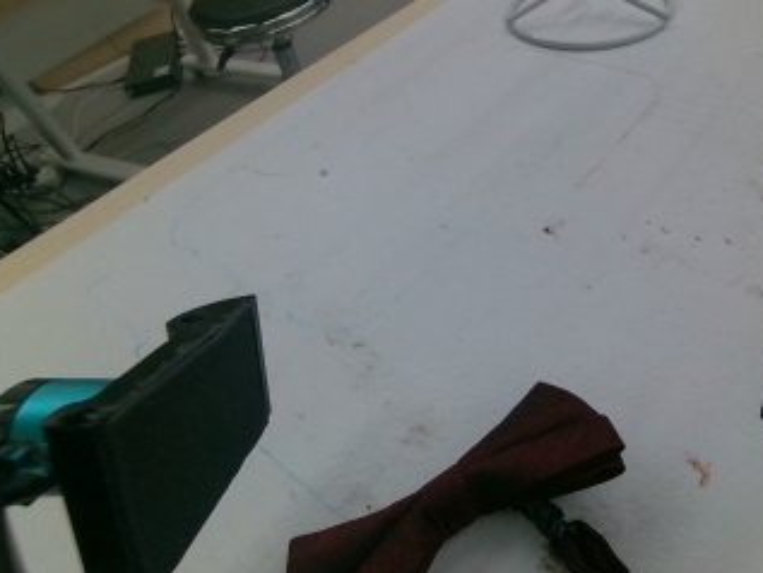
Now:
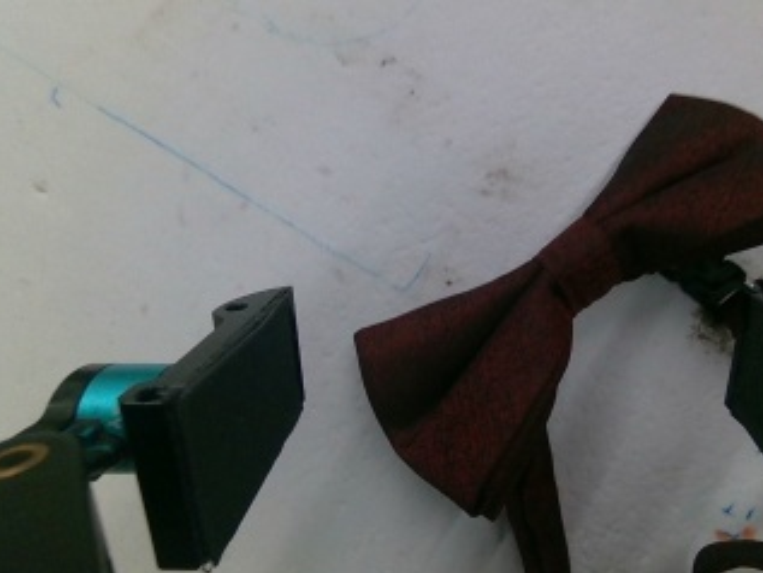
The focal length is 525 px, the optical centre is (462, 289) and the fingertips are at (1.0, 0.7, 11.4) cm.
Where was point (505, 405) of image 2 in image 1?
out of view
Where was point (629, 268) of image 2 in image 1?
[481, 503]
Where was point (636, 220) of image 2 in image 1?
[484, 468]
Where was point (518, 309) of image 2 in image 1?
[397, 527]
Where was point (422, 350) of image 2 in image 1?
[329, 556]
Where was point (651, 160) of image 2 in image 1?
[510, 427]
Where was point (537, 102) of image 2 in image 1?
[453, 380]
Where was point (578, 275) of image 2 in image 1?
[444, 505]
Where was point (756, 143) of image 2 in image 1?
[580, 420]
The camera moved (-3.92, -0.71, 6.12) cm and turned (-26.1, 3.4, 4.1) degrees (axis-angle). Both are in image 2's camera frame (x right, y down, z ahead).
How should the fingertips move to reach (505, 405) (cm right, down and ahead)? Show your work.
In image 1: out of view, so can't triangulate
Estimated depth ~ 9.4 cm
Right of the camera = (x - centre x) * depth / focal length = (505 - 462) * 9.4 / 525 = 0.8 cm
Down from the camera = (y - centre y) * depth / focal length = (405 - 289) * 9.4 / 525 = 2.1 cm
From the fingertips = (right, down, depth) - fingertips = (0.8, 2.1, 9.4) - (1.0, 0.7, 11.4) = (-0.2, 1.4, -2.0) cm
Between the fingers? yes
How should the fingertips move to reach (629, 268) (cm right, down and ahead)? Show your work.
In image 1: (481, 503)
Lens distortion: small
Without the rotation = (481, 503) rotated by (26.1, -3.4, -4.1) degrees = (455, 252)
Shift in x = 455 - 629 = -174 px
Pixels from centre = 455 - 462 = -7 px
Depth = (focal length * move right - pixels from centre * move ahead) / shift = (525 * (-3.92) - (-7) * 6.12) / (-174) = (-2058 - (-42.84)) / (-174) = -2015.16 / (-174) = 11.6 cm
Right of the camera = (x - centre x) * depth / focal length = (629 - 462) * 11.6 / 525 = 3.7 cm
Down from the camera = (y - centre y) * depth / focal length = (268 - 289) * 11.6 / 525 = -0.5 cm
From the fingertips = (right, down, depth) - fingertips = (3.7, -0.5, 11.6) - (1.0, 0.7, 11.4) = (2.7, -1.2, 0.2) cm
Between the fingers? maybe
